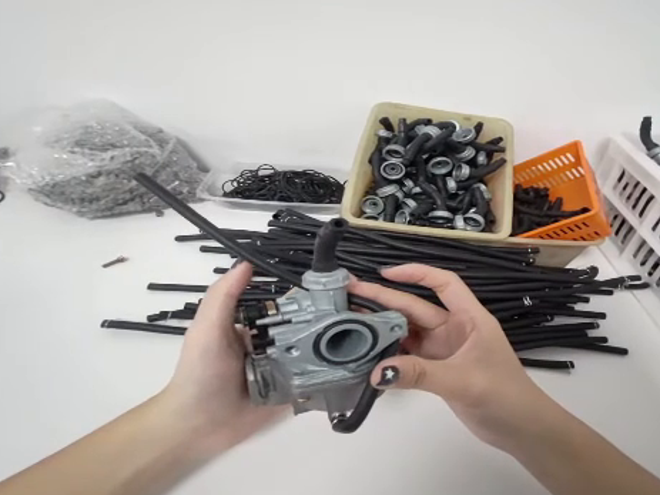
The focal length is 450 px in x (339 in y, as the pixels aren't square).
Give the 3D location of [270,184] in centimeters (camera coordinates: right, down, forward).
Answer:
(-6.2, -9.2, 50.9)

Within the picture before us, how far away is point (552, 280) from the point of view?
1.194 feet

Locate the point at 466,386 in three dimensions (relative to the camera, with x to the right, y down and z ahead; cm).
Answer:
(6.4, 8.6, 20.8)

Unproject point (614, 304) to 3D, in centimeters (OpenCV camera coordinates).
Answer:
(26.2, 7.2, 37.9)

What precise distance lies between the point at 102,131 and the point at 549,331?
1.525 ft

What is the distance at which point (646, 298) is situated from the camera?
382mm

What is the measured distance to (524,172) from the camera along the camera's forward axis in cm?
47.4

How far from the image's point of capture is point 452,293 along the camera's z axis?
24.7cm

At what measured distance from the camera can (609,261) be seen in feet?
1.413

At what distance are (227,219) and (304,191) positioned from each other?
87 mm

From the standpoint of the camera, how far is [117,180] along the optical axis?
445 millimetres

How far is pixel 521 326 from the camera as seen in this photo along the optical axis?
0.362 meters

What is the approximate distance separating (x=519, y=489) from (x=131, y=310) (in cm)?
31.5

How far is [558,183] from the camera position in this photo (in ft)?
1.526

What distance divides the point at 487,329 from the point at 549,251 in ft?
0.695

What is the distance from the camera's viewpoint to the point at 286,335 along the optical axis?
0.207 m
